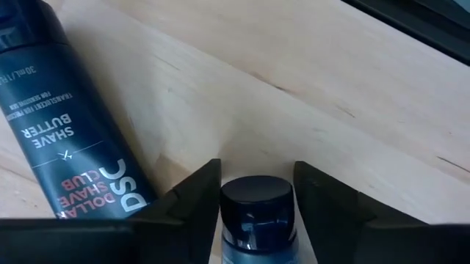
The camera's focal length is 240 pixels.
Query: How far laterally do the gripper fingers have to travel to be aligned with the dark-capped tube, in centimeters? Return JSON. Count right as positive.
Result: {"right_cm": -0.3}
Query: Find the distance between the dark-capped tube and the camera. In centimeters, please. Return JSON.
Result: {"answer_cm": 8.0}
